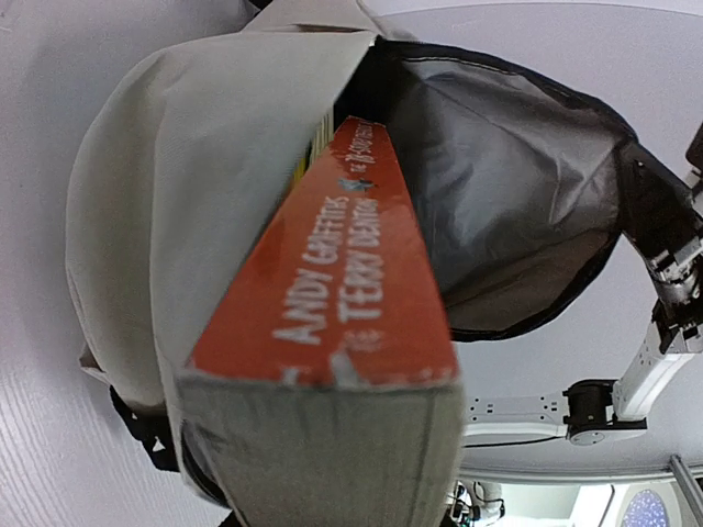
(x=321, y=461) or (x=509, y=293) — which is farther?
(x=509, y=293)

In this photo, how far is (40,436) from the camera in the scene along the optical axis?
141 mm

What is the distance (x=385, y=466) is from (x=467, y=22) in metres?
0.847

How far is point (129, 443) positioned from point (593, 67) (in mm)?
902

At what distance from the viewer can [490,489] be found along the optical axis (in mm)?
1728

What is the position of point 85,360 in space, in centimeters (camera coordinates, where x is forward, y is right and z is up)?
(17.3, -14.7, -5.9)

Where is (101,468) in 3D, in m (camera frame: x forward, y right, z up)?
(0.175, -0.151, -0.133)

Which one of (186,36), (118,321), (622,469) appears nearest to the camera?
(118,321)

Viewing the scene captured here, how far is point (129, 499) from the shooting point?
0.620ft

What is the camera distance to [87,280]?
0.491 ft

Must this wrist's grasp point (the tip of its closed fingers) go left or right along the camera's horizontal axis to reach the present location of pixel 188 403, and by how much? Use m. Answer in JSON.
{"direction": "left", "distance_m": 0.019}

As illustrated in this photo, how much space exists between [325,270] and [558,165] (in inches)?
9.58

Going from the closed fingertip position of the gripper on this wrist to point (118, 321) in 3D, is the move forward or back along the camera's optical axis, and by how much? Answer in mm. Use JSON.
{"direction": "forward", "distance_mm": 58}

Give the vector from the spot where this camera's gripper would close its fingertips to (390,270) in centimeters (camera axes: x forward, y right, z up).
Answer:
(-3.1, 0.8, 4.9)

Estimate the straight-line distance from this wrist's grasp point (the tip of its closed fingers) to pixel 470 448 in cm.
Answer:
82.3

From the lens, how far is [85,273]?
0.150m

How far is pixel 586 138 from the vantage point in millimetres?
220

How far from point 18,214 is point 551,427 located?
64.8 cm

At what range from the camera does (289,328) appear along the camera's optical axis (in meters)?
0.048

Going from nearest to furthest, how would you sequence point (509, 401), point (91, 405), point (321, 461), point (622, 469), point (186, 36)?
point (321, 461)
point (91, 405)
point (186, 36)
point (509, 401)
point (622, 469)

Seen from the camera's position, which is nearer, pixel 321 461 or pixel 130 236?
pixel 321 461

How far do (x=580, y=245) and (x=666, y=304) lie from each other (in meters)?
0.152

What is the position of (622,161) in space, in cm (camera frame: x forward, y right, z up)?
(21.9, 20.8, 7.0)

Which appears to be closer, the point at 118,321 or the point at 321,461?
the point at 321,461

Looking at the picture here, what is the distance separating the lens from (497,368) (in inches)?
28.39

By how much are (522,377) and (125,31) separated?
2.750 ft

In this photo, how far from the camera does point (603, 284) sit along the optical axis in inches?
24.41
